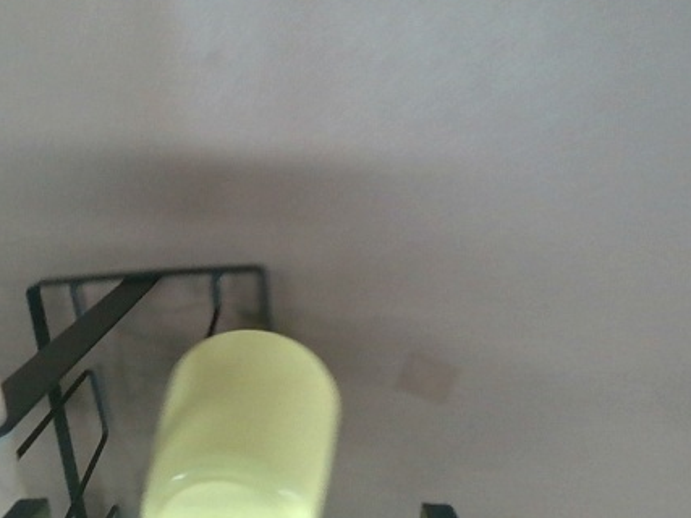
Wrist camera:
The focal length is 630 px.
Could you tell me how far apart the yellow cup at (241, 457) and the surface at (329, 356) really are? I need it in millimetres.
Around 142 millimetres.

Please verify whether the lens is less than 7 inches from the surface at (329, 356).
No.

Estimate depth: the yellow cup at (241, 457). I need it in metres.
Around 0.205 metres.

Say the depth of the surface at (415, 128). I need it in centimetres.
Around 31.7 centimetres.

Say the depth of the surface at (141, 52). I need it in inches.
Around 12.1 inches.

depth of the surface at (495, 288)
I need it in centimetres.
Around 33.6 centimetres.

